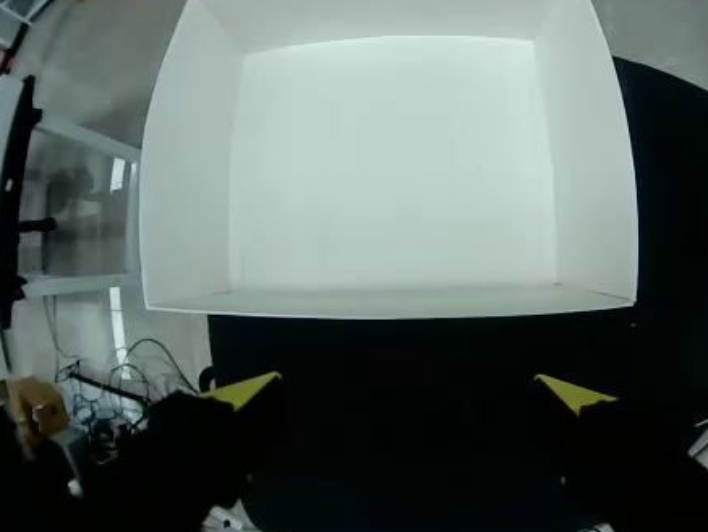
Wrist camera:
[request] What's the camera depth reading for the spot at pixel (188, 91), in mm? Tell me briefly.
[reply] 276 mm.
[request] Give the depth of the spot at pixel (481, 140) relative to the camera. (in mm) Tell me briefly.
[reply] Looks like 329 mm.
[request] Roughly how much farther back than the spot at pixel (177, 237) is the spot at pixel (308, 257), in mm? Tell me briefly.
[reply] by 82 mm
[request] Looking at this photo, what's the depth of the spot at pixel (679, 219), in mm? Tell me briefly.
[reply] Approximately 289 mm.
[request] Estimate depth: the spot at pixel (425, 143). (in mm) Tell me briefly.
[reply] I'd estimate 338 mm.
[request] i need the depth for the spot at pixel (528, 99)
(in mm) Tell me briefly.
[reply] I'd estimate 317 mm.
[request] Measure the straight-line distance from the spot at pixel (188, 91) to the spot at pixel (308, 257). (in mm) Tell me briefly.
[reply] ~216 mm
